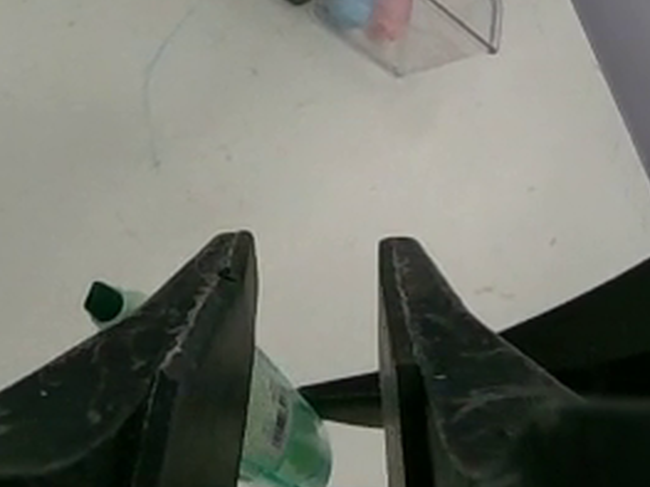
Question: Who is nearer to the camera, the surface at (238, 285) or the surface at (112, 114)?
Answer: I'd say the surface at (238, 285).

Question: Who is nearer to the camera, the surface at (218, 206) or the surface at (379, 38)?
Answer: I'd say the surface at (218, 206).

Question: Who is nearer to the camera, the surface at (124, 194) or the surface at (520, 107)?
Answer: I'd say the surface at (124, 194).

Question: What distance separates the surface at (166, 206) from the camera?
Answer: The depth is 41.6 centimeters.

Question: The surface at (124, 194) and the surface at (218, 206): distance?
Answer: My estimate is 4.8 centimeters.

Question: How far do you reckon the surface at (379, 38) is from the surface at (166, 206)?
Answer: Straight line: 15.9 centimeters.

